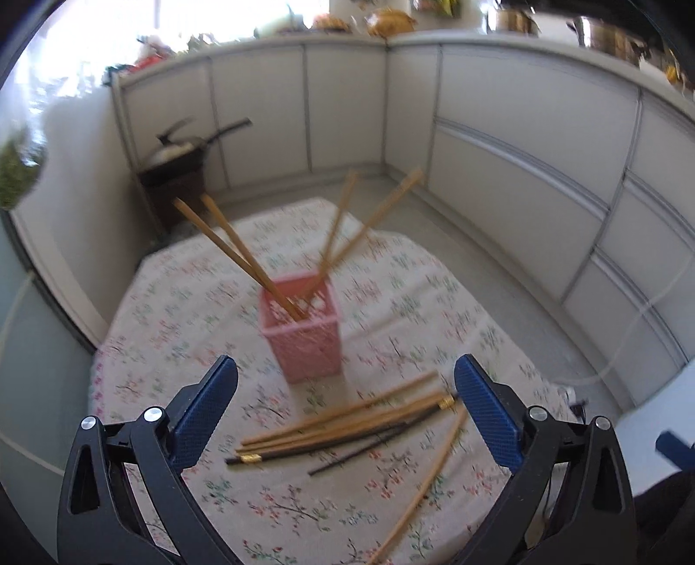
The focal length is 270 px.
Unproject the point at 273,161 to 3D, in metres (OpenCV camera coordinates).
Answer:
(-0.347, -0.570, 1.125)

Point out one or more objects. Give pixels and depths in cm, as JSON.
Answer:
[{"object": "loose chopstick", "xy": [423, 487], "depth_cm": 20.1}, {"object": "pink basket", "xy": [302, 330], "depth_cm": 23.4}]

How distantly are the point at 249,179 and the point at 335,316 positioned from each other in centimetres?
113.1

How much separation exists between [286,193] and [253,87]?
0.553 metres

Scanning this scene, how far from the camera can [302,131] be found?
1.075 metres

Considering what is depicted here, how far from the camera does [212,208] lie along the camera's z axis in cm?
23.3

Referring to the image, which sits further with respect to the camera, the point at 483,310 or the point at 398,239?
the point at 398,239

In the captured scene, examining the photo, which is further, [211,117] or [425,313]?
[211,117]

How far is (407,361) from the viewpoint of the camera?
0.314m

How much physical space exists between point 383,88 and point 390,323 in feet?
3.995

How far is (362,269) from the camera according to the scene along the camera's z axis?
1.439 ft

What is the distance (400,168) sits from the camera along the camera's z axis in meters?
1.210

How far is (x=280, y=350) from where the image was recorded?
246mm

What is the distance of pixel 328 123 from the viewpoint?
3.578 ft

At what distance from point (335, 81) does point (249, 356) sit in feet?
3.886

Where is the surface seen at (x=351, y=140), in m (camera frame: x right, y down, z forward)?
(0.019, -0.711, 1.191)

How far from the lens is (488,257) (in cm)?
88.4

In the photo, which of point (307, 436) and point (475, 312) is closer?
point (307, 436)
